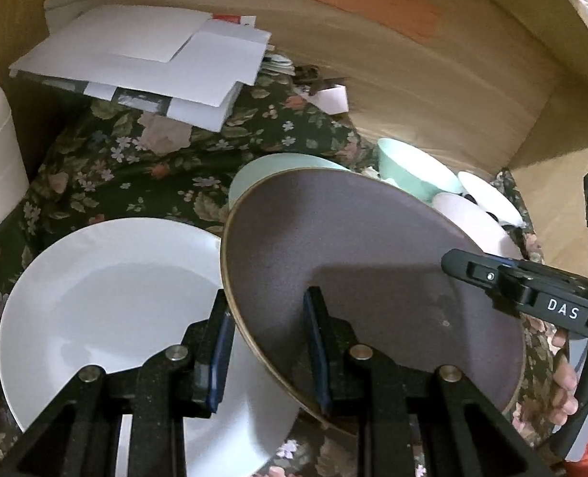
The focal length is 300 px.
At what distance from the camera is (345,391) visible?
0.07 metres

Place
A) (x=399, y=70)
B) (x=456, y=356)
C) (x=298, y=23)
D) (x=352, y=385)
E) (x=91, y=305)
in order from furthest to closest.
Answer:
(x=399, y=70), (x=298, y=23), (x=91, y=305), (x=456, y=356), (x=352, y=385)

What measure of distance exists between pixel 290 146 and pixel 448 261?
0.21 metres

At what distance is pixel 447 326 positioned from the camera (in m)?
0.16

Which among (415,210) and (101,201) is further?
(101,201)

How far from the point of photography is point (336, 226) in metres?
0.17

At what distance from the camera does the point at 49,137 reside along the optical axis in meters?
0.19

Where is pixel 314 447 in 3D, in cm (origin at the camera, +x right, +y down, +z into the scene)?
(1.6, 13.4, 15.3)

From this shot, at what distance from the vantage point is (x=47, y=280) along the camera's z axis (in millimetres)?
144

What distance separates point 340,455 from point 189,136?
0.943 ft

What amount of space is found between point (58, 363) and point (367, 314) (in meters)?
0.19

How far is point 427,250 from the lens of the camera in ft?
0.63

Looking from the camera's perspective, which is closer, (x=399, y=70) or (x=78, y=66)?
(x=78, y=66)

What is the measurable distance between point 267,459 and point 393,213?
0.17 metres

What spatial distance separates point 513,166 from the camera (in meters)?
0.48

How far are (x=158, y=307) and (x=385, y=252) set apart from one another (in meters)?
0.16

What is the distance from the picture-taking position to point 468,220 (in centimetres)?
34.7

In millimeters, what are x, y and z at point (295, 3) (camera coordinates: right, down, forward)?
(8, -293, 282)

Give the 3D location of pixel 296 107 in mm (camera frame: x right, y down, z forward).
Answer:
(4, -132, 277)

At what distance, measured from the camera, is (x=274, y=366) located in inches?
3.70

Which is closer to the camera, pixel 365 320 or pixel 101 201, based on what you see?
pixel 365 320

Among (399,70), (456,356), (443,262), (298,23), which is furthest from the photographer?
(399,70)

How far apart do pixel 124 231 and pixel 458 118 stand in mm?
514
